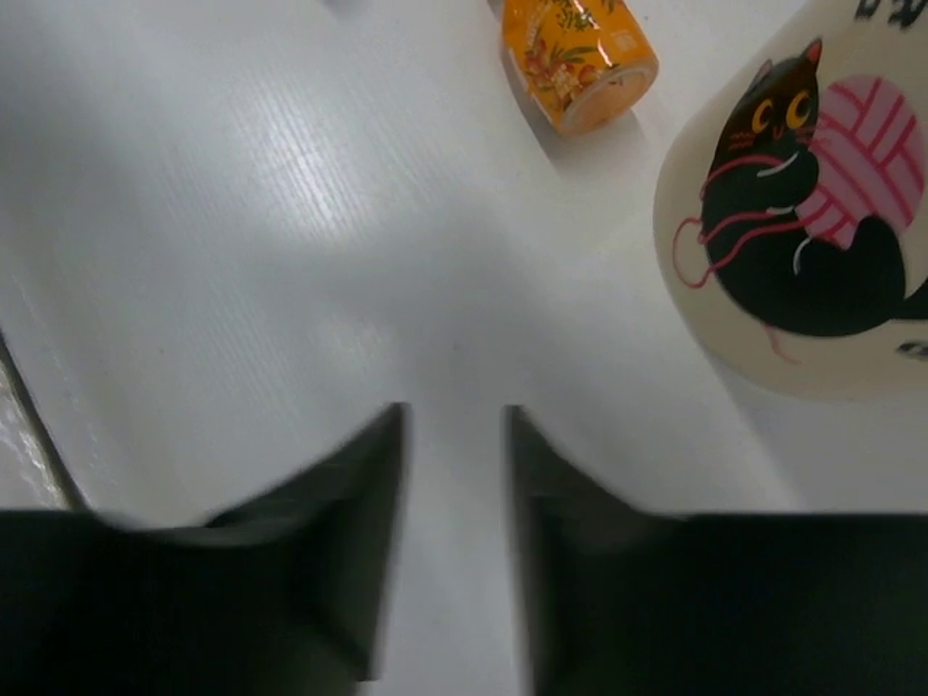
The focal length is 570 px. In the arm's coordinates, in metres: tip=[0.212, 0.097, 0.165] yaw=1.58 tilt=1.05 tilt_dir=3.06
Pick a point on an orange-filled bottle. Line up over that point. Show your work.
Orange-filled bottle: pixel (580, 58)
Spot straight below the gripper: (418, 429)
Error right in the picture ≈ 0.074 m
Error up in the picture ≈ 0.186 m
Picture right, in the arm's axes = (cos(yaw), sin(yaw)) = (cos(1.58), sin(1.58)) = (-0.009, 1.000)
Picture up, in the arm's axes = (-sin(yaw), cos(yaw)) = (-1.000, -0.009)
Move = error right × picture right + error up × picture up = 0.074 × (-0.009, 1.000) + 0.186 × (-1.000, -0.009) = (-0.187, 0.072) m
New position = tip + move = (0.212, 0.097) + (-0.187, 0.072) = (0.025, 0.169) m
Distance to move = √((-0.187)² + 0.072²) = 0.200 m
Already lined up (within 0.02 m)? 0.200 ≥ 0.02, so no
